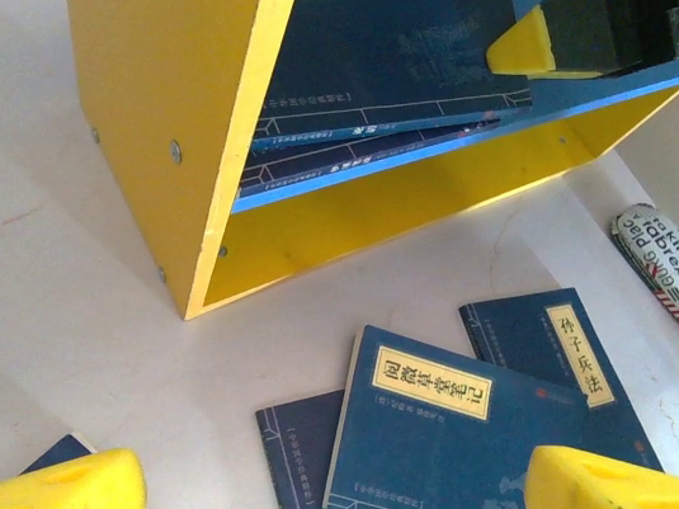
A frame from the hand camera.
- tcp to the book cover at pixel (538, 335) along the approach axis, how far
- The book cover at pixel (538, 335) is 30 cm ahead.
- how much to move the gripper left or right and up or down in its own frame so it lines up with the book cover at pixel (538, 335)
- The sideways and vertical offset from the gripper's axis to the book cover at pixel (538, 335) is 18 cm right and 15 cm down.
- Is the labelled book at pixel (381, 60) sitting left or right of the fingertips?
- right
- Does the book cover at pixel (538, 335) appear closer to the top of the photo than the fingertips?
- Yes.
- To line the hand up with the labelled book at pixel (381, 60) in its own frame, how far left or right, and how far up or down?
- To center the labelled book at pixel (381, 60) on the tool axis, the gripper moves 3 cm right and 7 cm up.
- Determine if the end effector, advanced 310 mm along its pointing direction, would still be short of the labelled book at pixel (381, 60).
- No
